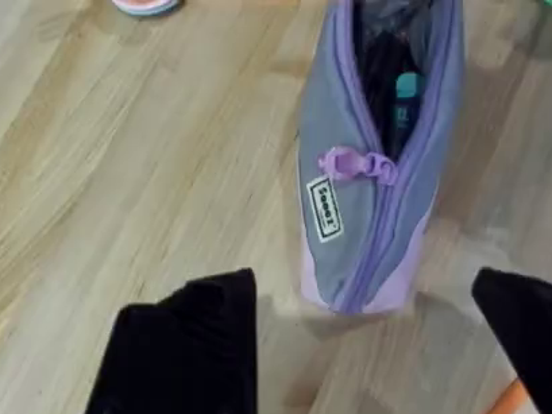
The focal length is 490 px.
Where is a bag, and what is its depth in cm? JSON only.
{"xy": [367, 186], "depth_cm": 26.4}
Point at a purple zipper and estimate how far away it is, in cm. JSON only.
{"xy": [352, 294], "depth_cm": 28.2}
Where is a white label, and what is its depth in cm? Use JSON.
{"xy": [321, 194], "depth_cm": 29.9}
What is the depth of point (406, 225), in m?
0.271
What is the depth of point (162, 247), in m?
0.367
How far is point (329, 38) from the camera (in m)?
0.284
